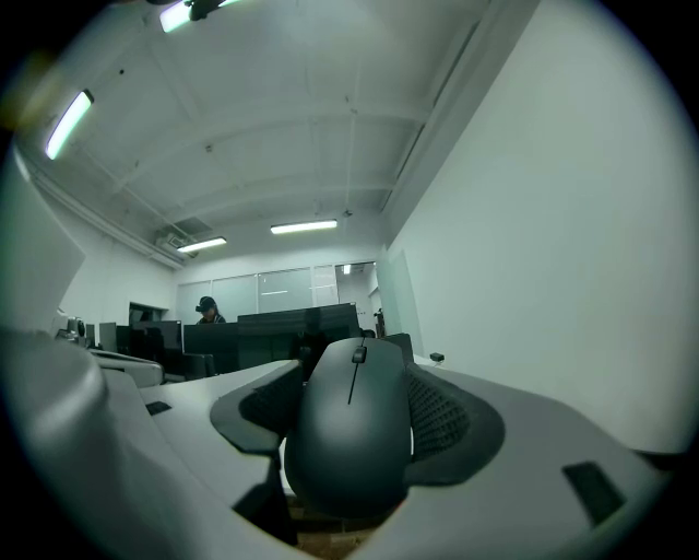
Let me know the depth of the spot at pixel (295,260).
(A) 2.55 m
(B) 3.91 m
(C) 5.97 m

B

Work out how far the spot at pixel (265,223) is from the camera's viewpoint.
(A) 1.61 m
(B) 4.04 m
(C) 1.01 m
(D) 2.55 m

B

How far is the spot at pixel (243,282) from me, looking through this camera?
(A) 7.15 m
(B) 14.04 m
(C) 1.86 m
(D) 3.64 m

D

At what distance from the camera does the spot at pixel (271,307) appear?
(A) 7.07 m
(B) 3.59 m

B

